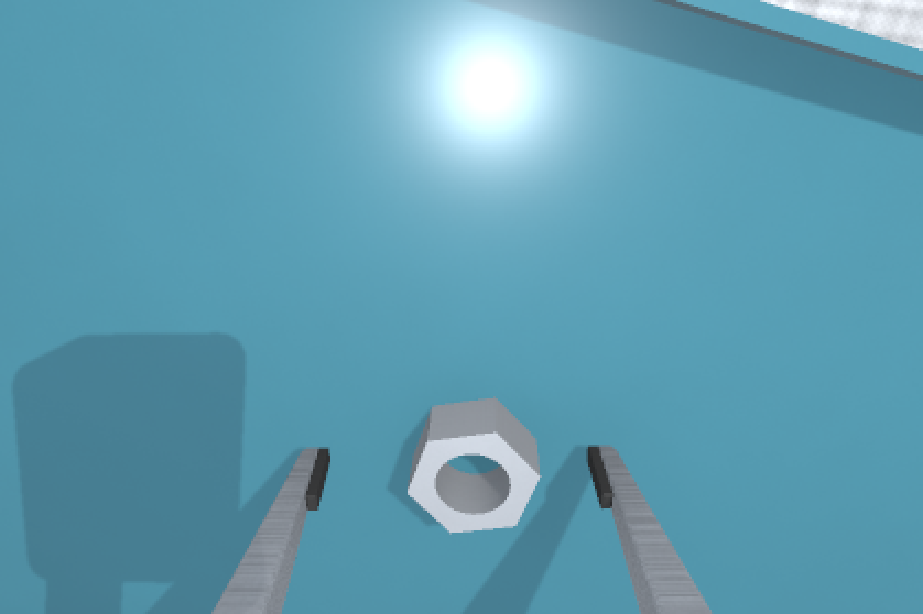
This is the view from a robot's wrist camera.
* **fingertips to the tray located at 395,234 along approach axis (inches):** 0.3
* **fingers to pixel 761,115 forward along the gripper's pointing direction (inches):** 0.2
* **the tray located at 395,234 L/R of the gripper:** left
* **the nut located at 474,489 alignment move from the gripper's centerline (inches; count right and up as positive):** (+0.2, -0.4)
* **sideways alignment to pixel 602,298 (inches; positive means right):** +1.2
